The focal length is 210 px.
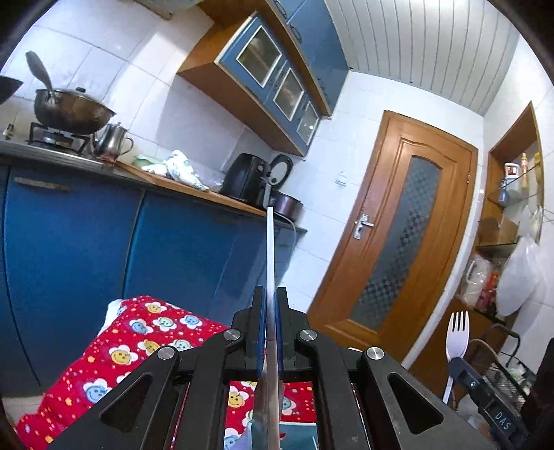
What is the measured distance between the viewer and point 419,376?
0.900 metres

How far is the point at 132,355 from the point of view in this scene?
0.684 ft

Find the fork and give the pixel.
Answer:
(458, 332)

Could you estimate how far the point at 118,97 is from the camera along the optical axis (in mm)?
589

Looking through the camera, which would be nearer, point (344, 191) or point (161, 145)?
point (161, 145)

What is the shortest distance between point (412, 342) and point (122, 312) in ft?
5.428

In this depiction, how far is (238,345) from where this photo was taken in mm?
75

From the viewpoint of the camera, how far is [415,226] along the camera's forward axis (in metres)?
1.226

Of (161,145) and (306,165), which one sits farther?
(306,165)

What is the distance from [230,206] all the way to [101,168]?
46.8cm

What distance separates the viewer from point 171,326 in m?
0.317

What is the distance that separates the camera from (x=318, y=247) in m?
1.530

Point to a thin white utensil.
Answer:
(270, 249)

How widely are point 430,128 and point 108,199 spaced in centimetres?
194.6

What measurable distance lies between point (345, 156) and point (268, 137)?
59.6cm

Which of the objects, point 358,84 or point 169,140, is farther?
point 358,84

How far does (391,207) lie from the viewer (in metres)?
1.298

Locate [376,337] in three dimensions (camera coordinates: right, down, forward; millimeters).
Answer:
(745, 718, 1285)

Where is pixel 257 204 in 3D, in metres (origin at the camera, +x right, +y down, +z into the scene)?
(-0.086, -0.185, 1.211)
